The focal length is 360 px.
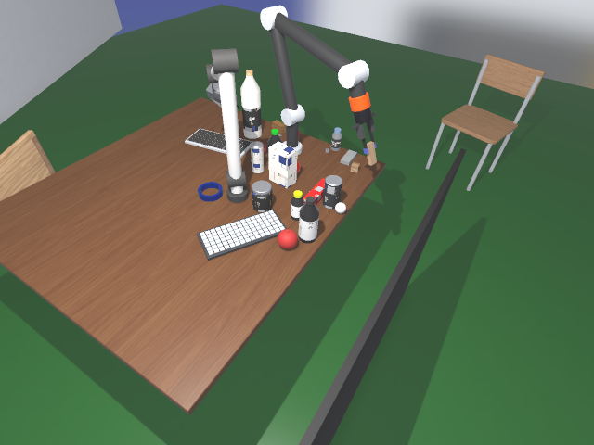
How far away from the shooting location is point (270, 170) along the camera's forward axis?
4.853 ft

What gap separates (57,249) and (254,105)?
0.980 meters

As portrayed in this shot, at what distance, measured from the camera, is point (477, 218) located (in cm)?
261.7

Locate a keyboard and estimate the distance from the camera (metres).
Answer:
[240,234], 1.264 metres

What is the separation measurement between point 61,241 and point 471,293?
210.2 centimetres

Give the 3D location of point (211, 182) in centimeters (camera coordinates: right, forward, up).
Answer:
(-35.1, 145.5, 16.5)

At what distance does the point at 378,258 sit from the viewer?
7.569 ft

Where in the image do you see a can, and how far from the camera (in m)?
[257, 157], 1.483 m

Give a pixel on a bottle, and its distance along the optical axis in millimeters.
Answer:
(308, 221), 1189 millimeters

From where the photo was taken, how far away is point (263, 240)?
1.259 metres

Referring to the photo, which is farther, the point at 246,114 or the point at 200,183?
the point at 246,114

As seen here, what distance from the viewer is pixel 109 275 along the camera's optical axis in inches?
44.70

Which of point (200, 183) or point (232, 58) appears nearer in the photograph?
point (232, 58)

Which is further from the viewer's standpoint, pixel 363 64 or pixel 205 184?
pixel 205 184

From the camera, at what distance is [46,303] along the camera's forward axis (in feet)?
6.498

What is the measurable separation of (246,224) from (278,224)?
118 millimetres

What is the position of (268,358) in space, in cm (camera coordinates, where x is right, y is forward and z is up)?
(-14.3, 180.5, -68.9)

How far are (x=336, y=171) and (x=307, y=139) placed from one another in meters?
0.283

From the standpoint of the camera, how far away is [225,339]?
3.266 ft

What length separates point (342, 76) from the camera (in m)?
1.179
